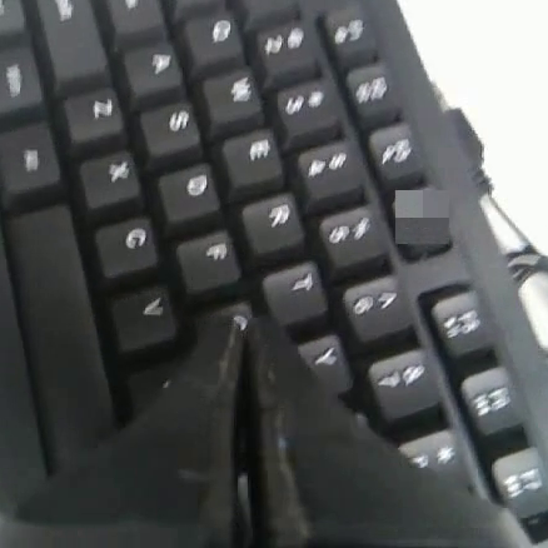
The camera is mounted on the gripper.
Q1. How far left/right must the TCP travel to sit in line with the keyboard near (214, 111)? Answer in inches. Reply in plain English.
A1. It comes to 0.3 inches to the left.

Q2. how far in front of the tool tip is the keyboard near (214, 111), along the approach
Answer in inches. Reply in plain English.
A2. Close to 2.7 inches.

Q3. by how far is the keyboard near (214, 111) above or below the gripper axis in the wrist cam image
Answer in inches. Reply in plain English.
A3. Should be 1.7 inches up.

